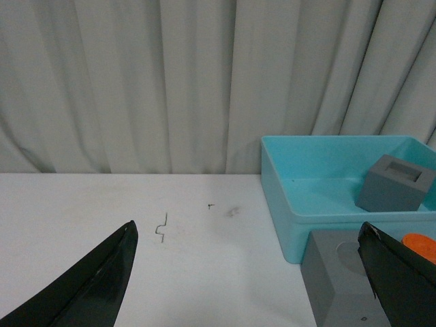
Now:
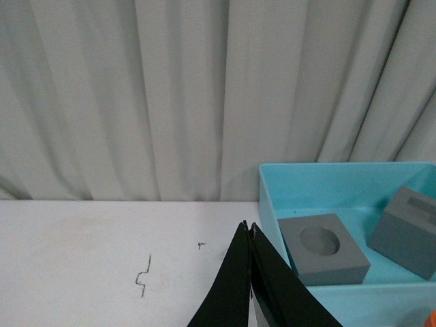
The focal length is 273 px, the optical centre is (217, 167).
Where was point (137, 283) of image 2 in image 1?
[156, 232]
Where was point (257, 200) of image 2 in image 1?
[259, 173]
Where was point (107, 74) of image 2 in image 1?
[133, 53]
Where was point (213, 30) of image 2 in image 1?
[224, 16]
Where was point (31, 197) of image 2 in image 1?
[55, 171]
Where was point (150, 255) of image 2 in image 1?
[166, 213]
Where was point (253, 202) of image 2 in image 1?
[255, 174]
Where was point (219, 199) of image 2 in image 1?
[225, 171]
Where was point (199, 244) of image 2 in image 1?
[209, 205]
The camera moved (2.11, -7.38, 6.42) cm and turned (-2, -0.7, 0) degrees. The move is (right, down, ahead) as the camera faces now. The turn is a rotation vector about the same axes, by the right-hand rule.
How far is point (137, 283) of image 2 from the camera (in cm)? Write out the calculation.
Same point in image 1: (156, 232)
Lens distortion: small
Corrected for the turn = (156, 232) rotated by (2, 0.7, 0) degrees = (160, 222)
Shift in y = 222 - 283 = -61 px
Pixels from centre = 222 - 167 = 55 px
Depth = (focal length * move down - pixels from centre * move ahead) / shift = (273 * (-7.38) - 55 * 6.42) / (-61) = (-2014.74 - 353.1) / (-61) = -2367.84 / (-61) = 38.8 cm
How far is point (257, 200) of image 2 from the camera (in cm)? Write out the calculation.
Same point in image 1: (259, 173)
Lens distortion: small
Corrected for the turn = (259, 173) rotated by (2, 0.7, 0) degrees = (262, 163)
Shift in y = 163 - 200 = -37 px
Pixels from centre = 163 - 167 = -4 px
Depth = (focal length * move down - pixels from centre * move ahead) / shift = (273 * (-7.38) - (-4) * 6.42) / (-37) = (-2014.74 - (-25.68)) / (-37) = -1989.06 / (-37) = 53.8 cm
